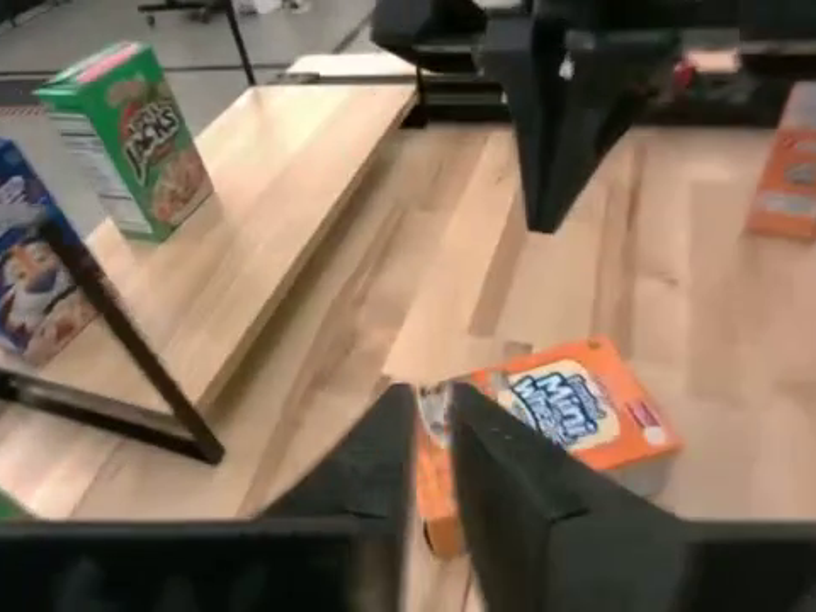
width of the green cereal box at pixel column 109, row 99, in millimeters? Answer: Edge to edge, the green cereal box at pixel column 109, row 99 spans 79 millimeters.
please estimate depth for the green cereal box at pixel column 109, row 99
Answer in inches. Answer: The depth of the green cereal box at pixel column 109, row 99 is 14.0 inches.
